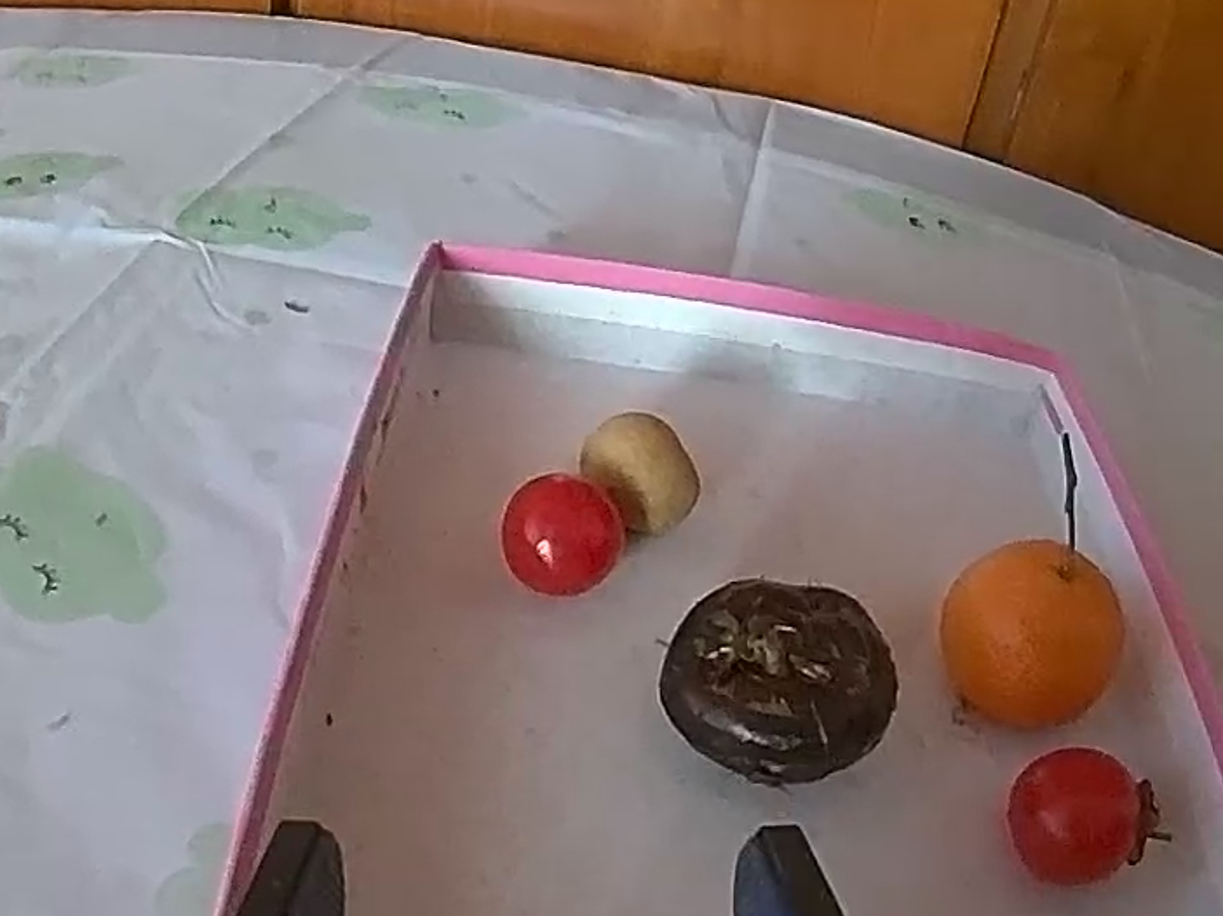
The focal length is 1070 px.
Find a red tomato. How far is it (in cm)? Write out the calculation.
Pixel: (565, 535)
Edges: (500, 534), (624, 534)
Apparent span = 624 - 500 = 124 px
Actual span ≈ 2.6 cm
Depth = focal length × actual span / apparent span = 1070 × 2.6 / 124 = 22.4 cm
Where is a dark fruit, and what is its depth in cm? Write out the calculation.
Pixel: (779, 685)
Edges: (662, 668), (895, 697)
Apparent span = √((895 - 662)² + (697 - 668)²) = 235 px
Actual span ≈ 4.5 cm
Depth = focal length × actual span / apparent span = 1070 × 4.5 / 235 = 20.5 cm
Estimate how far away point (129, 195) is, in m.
0.35
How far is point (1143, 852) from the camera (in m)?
0.20
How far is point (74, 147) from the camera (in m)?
0.38
